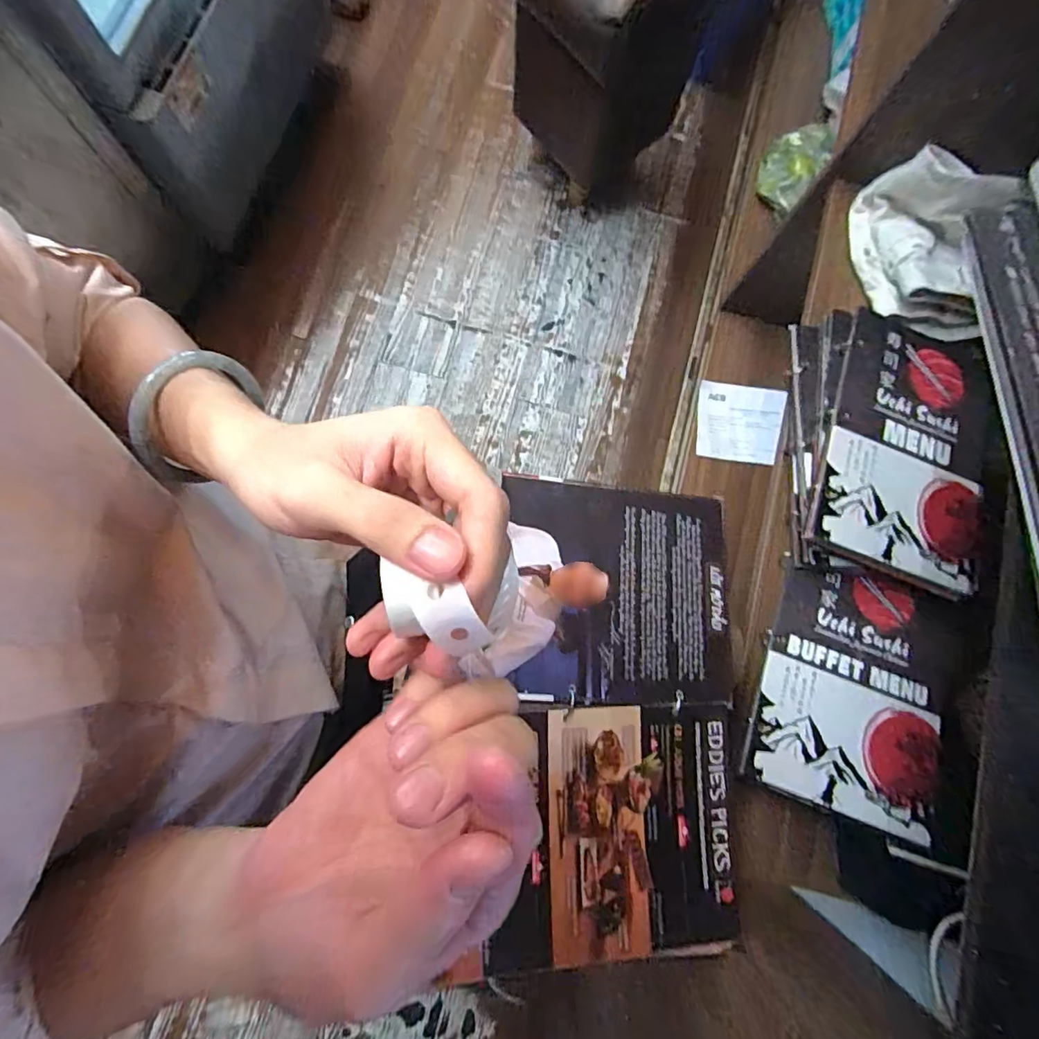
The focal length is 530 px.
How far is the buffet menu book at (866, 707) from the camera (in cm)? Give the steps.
Edges: (890, 580), (837, 814)
Real span ≈ 26.3 cm
Span in the image = √((890 − 837)² + (814 − 580)²) = 240 px
Depth = focal length × real span ÷ span in the image = 530 × 26.3 ÷ 240 = 58.1 cm
